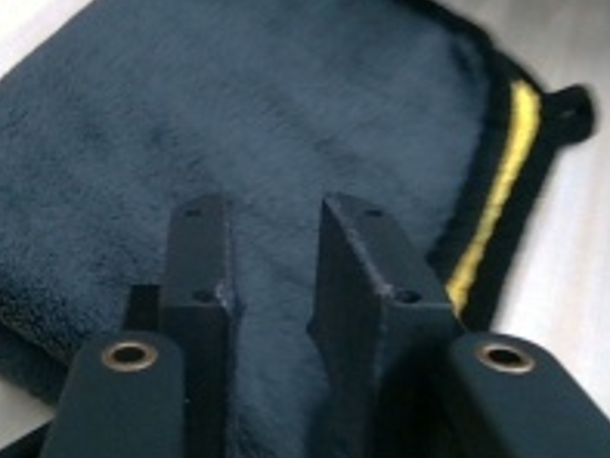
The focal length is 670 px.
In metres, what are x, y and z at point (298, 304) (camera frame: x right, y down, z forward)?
(-0.002, 0.020, 0.180)

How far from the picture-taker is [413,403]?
0.252ft

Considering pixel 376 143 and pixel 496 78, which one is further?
pixel 496 78

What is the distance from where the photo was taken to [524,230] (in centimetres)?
23.0

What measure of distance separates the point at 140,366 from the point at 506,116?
0.211 metres

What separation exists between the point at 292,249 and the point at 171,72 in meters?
0.068

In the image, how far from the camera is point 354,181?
0.214 m

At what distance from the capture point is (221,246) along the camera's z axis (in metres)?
0.087

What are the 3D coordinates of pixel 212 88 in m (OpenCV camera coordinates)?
(-0.030, -0.045, 0.210)

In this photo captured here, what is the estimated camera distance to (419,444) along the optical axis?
0.254ft

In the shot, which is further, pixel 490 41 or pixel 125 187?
pixel 490 41

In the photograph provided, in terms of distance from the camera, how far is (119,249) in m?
0.166

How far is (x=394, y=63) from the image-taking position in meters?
0.249

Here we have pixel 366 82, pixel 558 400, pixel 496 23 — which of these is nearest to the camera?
pixel 558 400

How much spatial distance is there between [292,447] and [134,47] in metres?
0.126

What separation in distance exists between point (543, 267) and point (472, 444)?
18.0cm

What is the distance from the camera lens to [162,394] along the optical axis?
0.211ft

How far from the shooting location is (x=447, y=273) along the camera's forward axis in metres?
0.207

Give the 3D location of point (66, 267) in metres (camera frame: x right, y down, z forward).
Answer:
(-0.057, 0.009, 0.154)

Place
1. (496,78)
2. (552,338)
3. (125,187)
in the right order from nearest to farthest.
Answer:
(125,187), (552,338), (496,78)

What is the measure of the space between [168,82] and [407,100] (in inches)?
3.42

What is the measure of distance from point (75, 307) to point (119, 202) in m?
0.034
